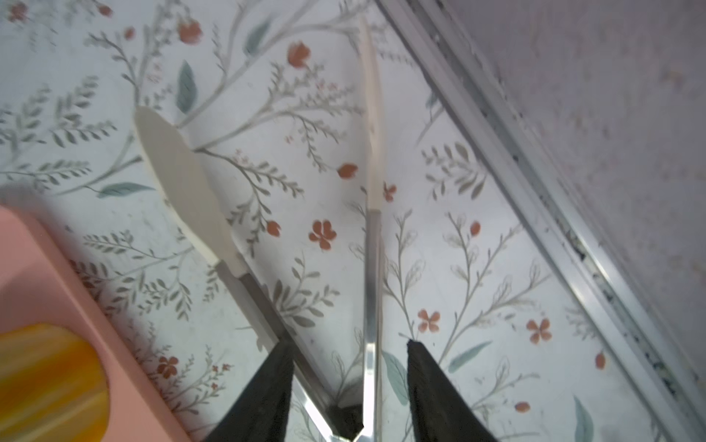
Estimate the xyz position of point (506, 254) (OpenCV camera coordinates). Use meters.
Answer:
(0.091, 0.021, 0.144)

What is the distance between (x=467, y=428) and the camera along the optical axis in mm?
58

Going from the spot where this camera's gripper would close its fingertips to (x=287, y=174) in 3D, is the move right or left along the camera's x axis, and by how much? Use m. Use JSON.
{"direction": "left", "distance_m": 0.039}

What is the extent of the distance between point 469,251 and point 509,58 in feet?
0.444

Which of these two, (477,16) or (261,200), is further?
(477,16)

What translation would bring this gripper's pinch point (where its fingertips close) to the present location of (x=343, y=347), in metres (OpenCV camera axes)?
(-0.003, 0.025, 0.055)

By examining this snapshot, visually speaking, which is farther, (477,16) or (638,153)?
(477,16)

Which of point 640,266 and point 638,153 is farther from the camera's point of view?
point 640,266

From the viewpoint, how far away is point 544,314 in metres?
0.142

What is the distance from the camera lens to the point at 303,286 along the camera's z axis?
15.2 centimetres

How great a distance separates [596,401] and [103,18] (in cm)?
37.9

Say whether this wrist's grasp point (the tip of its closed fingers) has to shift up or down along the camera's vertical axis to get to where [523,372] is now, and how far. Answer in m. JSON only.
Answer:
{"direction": "down", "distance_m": 0.035}

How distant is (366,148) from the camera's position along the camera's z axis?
5.95 inches

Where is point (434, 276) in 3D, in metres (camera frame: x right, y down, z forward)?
(0.049, 0.034, 0.147)

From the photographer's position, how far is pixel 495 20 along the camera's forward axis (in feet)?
0.553

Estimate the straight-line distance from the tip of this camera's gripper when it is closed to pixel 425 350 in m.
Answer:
0.029

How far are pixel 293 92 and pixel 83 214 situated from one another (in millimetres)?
159

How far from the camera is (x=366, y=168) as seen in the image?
15.1 centimetres

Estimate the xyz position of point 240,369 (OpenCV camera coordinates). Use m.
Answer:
(-0.069, 0.091, 0.154)

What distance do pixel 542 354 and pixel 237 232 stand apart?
0.636 feet

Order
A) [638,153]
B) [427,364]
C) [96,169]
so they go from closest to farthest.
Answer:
1. [427,364]
2. [638,153]
3. [96,169]

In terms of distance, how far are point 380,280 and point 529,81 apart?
0.166 metres

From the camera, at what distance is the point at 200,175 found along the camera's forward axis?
0.509 ft

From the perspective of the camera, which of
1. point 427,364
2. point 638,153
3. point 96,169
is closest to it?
point 427,364

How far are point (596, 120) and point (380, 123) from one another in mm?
129

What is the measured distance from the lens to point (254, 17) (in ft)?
0.519

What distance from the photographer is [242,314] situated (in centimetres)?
15.4
